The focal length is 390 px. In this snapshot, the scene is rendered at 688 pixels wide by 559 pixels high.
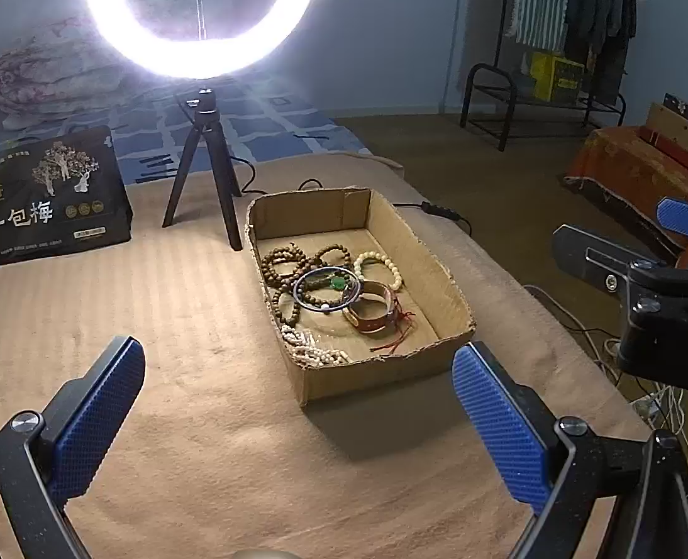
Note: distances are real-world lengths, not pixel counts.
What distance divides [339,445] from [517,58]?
2.413m

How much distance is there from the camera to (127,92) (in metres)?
0.939

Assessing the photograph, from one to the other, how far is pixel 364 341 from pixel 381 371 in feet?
0.238

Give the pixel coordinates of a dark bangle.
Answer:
[326, 287]

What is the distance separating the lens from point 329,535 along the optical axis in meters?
0.244

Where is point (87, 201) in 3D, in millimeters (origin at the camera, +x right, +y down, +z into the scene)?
(-332, -95, 418)

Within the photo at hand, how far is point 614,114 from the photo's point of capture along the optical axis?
93.20 inches

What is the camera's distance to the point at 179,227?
505 mm

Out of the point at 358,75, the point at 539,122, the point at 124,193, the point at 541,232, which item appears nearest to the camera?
the point at 124,193

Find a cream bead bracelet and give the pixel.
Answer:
(379, 268)

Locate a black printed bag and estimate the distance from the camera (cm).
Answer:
(46,202), 39.5 cm

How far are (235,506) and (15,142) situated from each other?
1094 millimetres

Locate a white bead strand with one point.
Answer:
(313, 349)

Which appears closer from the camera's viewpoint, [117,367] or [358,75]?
[117,367]

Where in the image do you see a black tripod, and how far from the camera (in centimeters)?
[221, 174], 45.5 centimeters

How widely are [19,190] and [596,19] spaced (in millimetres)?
2482

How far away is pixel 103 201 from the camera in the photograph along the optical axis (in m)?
0.429

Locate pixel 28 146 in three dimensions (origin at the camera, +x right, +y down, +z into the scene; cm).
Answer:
(-39.2, -15.6, 34.4)

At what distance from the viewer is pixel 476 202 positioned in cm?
134.3

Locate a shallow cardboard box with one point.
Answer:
(445, 302)

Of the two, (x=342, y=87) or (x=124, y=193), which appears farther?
(x=342, y=87)

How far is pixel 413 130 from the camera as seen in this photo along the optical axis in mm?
1849

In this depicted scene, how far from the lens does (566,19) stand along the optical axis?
5.118 ft
